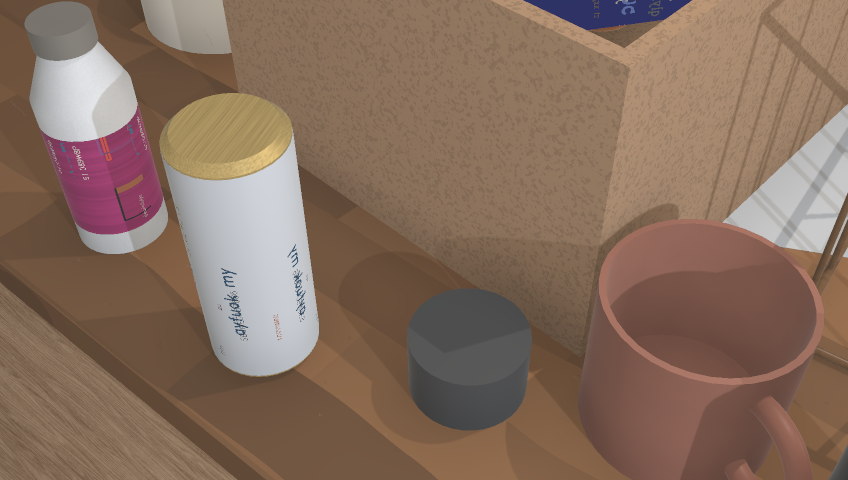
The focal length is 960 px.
<question>How far away from the viewer does the can at 244,229 sit?
a) 10.4 inches
b) 22.2 inches
c) 15.2 inches</question>
<answer>c) 15.2 inches</answer>
<question>Please compute the straight-line distance between the cylinder at 468,358 and the bottle at 93,132.
a) 4.8 inches
b) 14.4 inches
c) 2.8 inches
d) 8.3 inches</question>
<answer>d) 8.3 inches</answer>
<question>Compute the depth of the bottle at 93,132 in camera coordinates.
a) 27.4 inches
b) 12.0 inches
c) 18.2 inches
d) 41.5 inches</question>
<answer>c) 18.2 inches</answer>
<question>Between the surface at 81,316 and the can at 244,229, what's the distance?
a) 2.0 inches
b) 3.5 inches
c) 5.9 inches</question>
<answer>c) 5.9 inches</answer>
